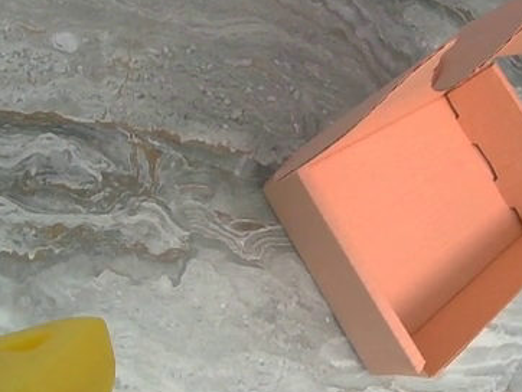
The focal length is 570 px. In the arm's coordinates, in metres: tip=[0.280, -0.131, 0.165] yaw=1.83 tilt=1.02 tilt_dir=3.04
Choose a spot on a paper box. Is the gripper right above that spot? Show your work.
Paper box: pixel (424, 208)
Where the gripper would land: (135, 390)
Error right in the picture ≈ 0.142 m
Error up in the picture ≈ 0.098 m
Picture right, in the arm's axes = (cos(yaw), sin(yaw)) = (cos(1.83), sin(1.83)) = (-0.256, 0.967)
Picture up, in the arm's axes = (-sin(yaw), cos(yaw)) = (-0.967, -0.256)
Move = error right · picture right + error up · picture up = 0.142 · (-0.256, 0.967) + 0.098 · (-0.967, -0.256) = (-0.131, 0.112) m
Goal = tip + move = (0.280, -0.131) + (-0.131, 0.112) = (0.149, -0.019) m
Distance to move = √((-0.131)² + 0.112²) = 0.172 m
Lined up (within 0.02 m)? 0.172 ≥ 0.02, so no
